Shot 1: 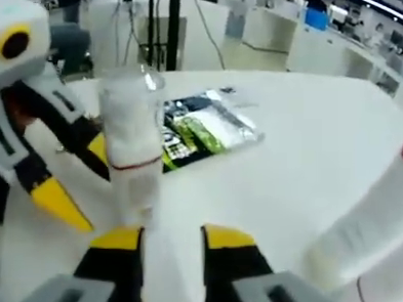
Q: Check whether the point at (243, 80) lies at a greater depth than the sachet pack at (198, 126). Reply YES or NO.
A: YES
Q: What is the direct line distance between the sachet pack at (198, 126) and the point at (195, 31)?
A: about 172.0 cm
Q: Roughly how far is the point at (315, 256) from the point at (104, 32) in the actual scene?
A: about 168.7 cm
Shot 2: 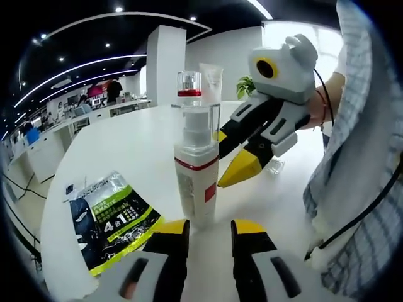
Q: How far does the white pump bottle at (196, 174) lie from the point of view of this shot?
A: about 8.8 cm
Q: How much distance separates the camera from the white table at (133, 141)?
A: about 33.5 cm
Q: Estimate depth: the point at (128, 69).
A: about 369.0 cm
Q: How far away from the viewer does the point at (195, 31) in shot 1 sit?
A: about 166.1 cm
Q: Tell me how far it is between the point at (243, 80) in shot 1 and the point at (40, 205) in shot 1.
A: about 39.8 cm
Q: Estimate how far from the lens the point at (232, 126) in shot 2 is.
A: about 16.3 cm
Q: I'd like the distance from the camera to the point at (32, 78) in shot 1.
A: about 12.8 cm
